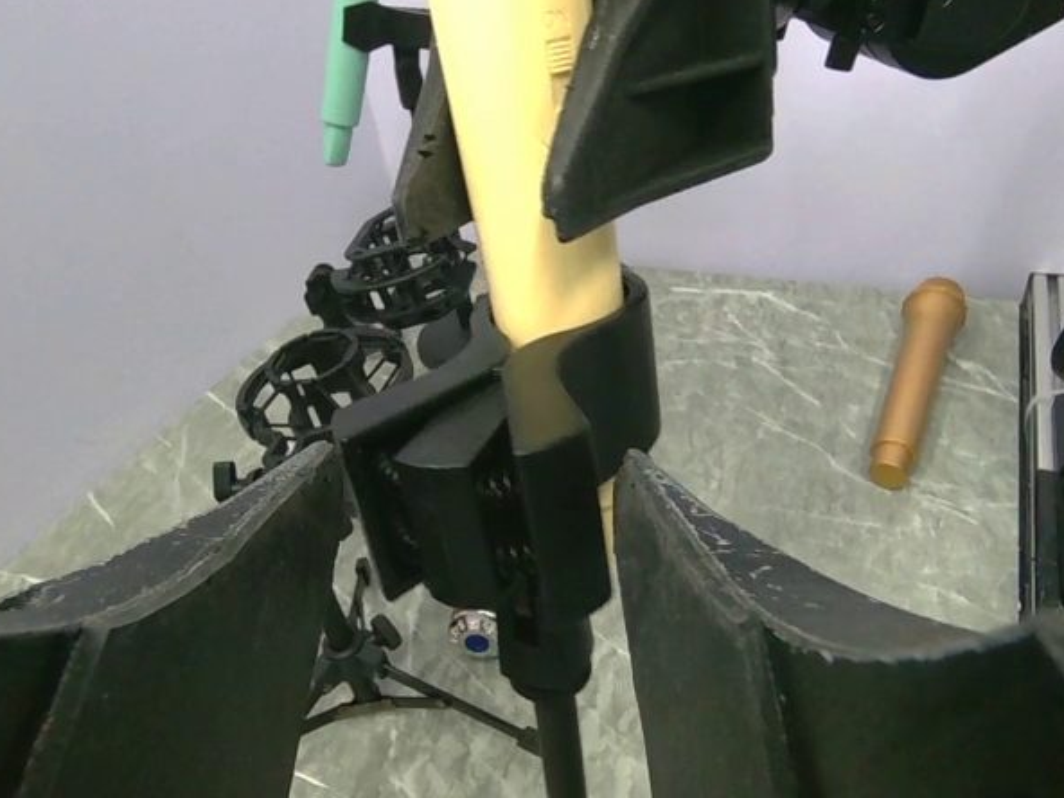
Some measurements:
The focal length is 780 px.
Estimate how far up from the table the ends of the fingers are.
Around 0.320 m
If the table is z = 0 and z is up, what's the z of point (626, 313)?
Around 0.322 m
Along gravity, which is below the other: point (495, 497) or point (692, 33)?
Point (495, 497)
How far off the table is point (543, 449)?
Around 0.330 m
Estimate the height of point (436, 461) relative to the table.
Around 0.327 m
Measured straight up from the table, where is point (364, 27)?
Around 0.309 m
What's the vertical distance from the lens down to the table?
Around 0.419 m
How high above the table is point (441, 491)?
Around 0.322 m
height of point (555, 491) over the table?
Around 0.322 m
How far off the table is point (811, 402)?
Around 0.000 m
